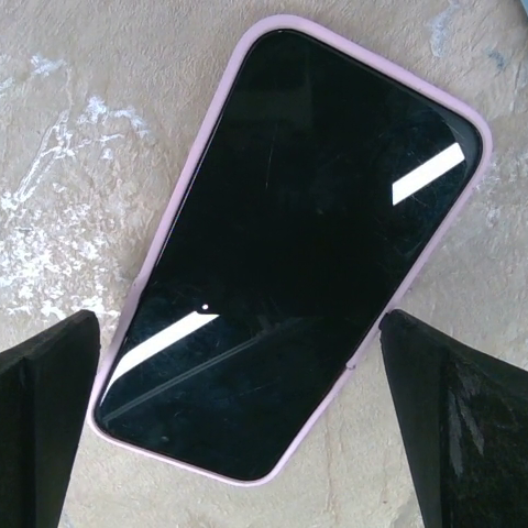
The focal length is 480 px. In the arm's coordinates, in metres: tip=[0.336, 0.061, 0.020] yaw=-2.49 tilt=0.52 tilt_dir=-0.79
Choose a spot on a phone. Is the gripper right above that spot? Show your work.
Phone: pixel (338, 156)
Spot straight below the gripper: (241, 314)
Gap right in the image ≈ 0.027 m
Gap up in the image ≈ 0.051 m
Image right, in the arm's axes = (cos(yaw), sin(yaw)) = (cos(-2.49), sin(-2.49)) = (-0.795, -0.606)
Image up, in the arm's axes = (-sin(yaw), cos(yaw)) = (0.606, -0.795)
Move = gap right × image right + gap up × image up = 0.027 × (-0.795, -0.606) + 0.051 × (0.606, -0.795) = (0.009, -0.057) m
Target = tip + move = (0.336, 0.061) + (0.009, -0.057) = (0.345, 0.004) m
Distance to move = √(0.009² + (-0.057)²) = 0.058 m
Lined up (within 0.02 m)? 0.058 ≥ 0.02, so no
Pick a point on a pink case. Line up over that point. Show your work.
Pink case: pixel (283, 21)
Spot straight below the gripper: (241, 314)
Gap right in the image ≈ 0.011 m
Gap up in the image ≈ 0.085 m
Image right, in the arm's axes = (cos(yaw), sin(yaw)) = (cos(-2.49), sin(-2.49)) = (-0.795, -0.606)
Image up, in the arm's axes = (-sin(yaw), cos(yaw)) = (0.606, -0.795)
Move = gap right × image right + gap up × image up = 0.011 × (-0.795, -0.606) + 0.085 × (0.606, -0.795) = (0.043, -0.074) m
Target = tip + move = (0.336, 0.061) + (0.043, -0.074) = (0.379, -0.013) m
Distance to move = √(0.043² + (-0.074)²) = 0.086 m
Lined up before the move (within 0.02 m)? 0.086 ≥ 0.02, so no
